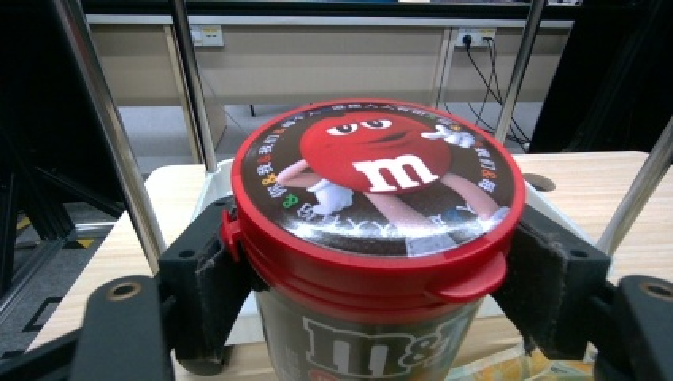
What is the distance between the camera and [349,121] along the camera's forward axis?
0.092 m

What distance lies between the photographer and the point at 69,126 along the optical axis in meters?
1.102

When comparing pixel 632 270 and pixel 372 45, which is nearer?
pixel 632 270

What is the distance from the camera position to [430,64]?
161.9 cm

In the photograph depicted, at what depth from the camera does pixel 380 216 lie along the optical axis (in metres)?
0.063

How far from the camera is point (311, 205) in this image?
0.066m

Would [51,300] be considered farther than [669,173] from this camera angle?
Yes

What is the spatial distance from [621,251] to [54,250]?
155.1 cm

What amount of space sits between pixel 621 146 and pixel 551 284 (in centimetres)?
165.6

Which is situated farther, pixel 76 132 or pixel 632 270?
pixel 76 132

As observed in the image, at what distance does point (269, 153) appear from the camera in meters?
0.080

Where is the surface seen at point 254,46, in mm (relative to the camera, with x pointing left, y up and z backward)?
(376, 663, -1581)

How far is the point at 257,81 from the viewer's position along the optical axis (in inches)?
66.41

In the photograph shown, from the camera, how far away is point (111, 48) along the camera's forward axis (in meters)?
1.486

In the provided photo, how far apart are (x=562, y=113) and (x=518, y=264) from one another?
1565 mm

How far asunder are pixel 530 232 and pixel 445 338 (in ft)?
0.101

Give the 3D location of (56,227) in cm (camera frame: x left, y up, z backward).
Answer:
(100.3, -13.3, -122.2)

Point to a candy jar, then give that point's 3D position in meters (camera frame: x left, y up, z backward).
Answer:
(373, 238), at (-0.006, -0.008, -0.059)
